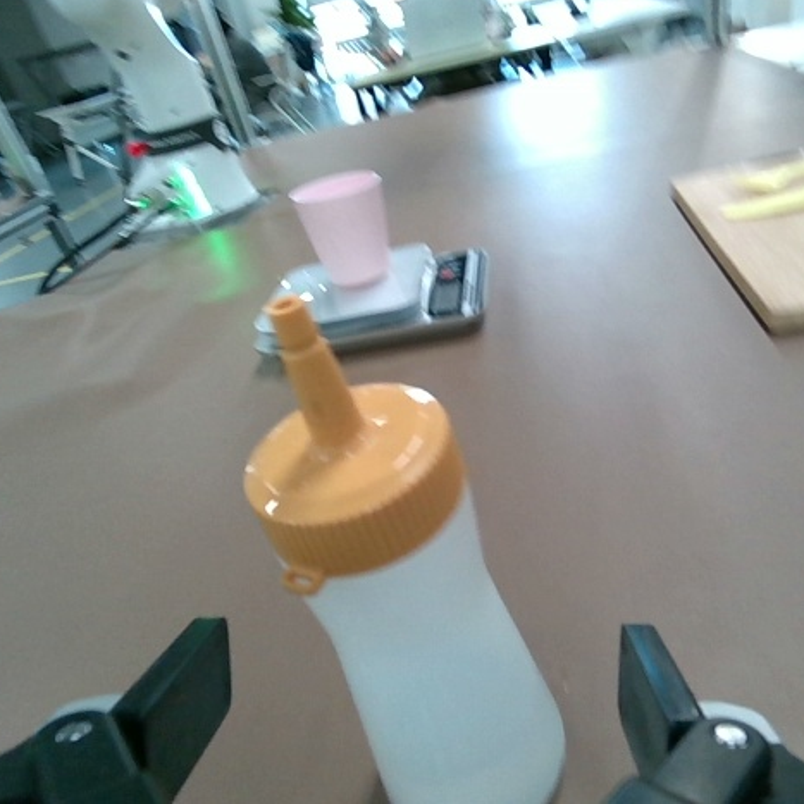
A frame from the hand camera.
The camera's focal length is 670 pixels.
Input: The gripper needs to line up with the scale at pixel (429, 296); what side-to-side move does that take? A rough figure will do.
Output: That's 24 mm to the left.
Input: Camera distance of the scale at pixel (429, 296)? A rough figure will do.
Output: Estimated at 580 mm.
Input: vertical gripper-frame offset to the scale at pixel (429, 296)? A rough figure will do.
Output: 95 mm up in the tool frame.
Input: How deep is the pink cup at pixel (341, 209) relative to the fingertips, in the gripper's pointing direction? A rough figure will do.
Output: Approx. 404 mm.
Input: how much do i slide the jaws over and up or down so they're lined up on the pink cup at pixel (341, 209)
A rough figure will do.
Output: 94 mm to the left and 165 mm up should do it.
